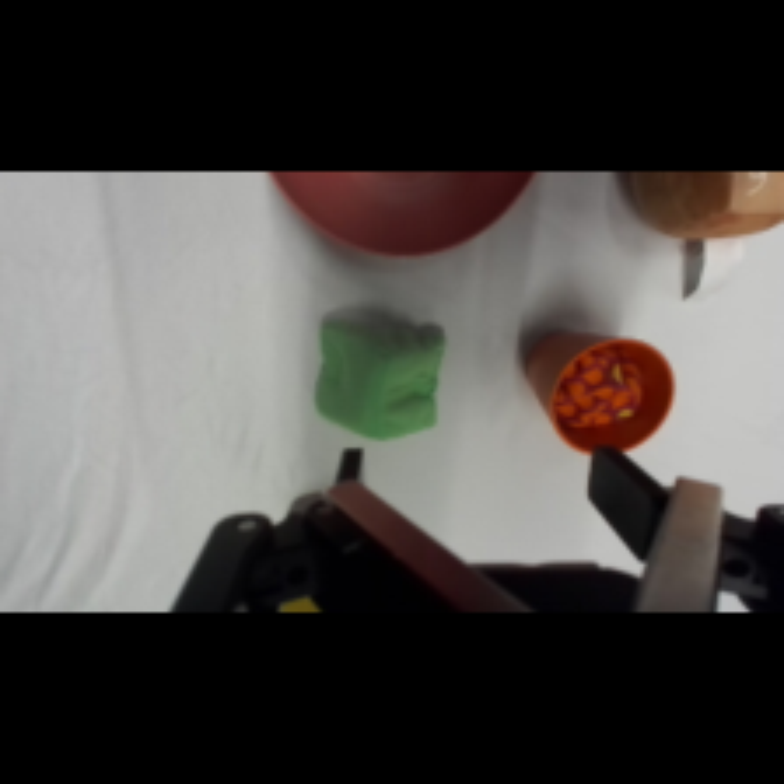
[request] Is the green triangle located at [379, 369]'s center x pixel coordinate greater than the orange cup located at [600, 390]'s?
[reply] no
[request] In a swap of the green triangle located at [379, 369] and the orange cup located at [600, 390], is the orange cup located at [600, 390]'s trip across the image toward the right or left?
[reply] left
